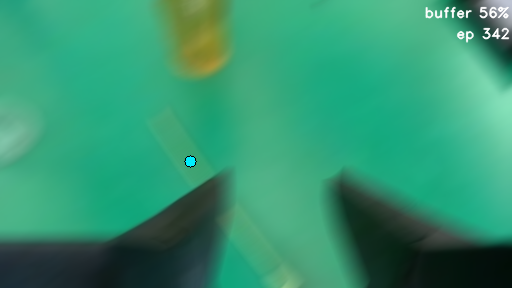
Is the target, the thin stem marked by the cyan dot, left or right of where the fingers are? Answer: left
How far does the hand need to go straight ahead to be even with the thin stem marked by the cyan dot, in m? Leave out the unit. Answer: 0.148
